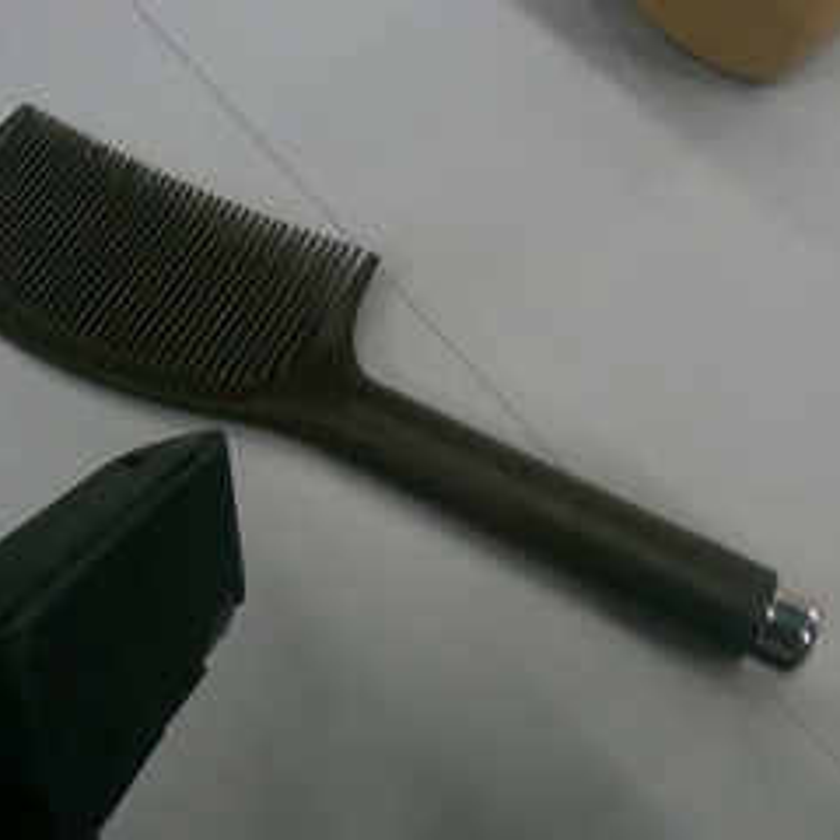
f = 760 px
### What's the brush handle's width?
1.6 cm

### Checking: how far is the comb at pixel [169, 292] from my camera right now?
16.9 cm

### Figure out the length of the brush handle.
10.4 cm

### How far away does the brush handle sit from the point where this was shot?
13.7 cm

